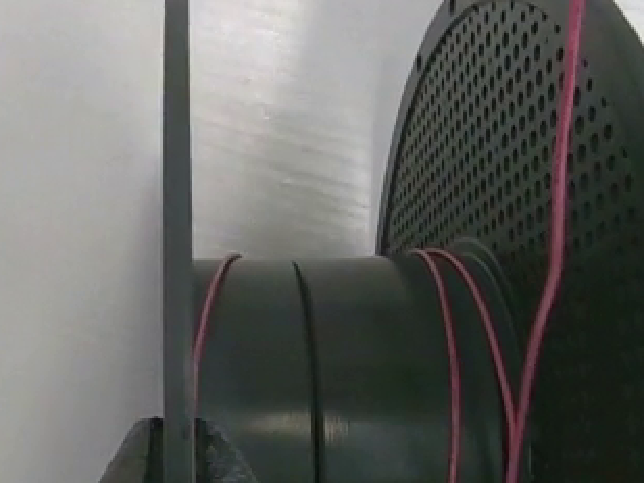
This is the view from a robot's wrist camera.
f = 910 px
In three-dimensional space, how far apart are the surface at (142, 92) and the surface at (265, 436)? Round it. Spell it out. Six inches
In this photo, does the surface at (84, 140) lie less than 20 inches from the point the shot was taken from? Yes
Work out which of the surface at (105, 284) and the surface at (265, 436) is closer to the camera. The surface at (265, 436)
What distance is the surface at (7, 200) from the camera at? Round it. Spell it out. Eleven inches
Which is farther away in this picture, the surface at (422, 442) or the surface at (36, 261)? The surface at (36, 261)
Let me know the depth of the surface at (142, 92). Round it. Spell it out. Twelve inches
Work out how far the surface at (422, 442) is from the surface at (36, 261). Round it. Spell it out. Seven inches
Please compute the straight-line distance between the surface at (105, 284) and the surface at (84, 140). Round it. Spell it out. Two inches
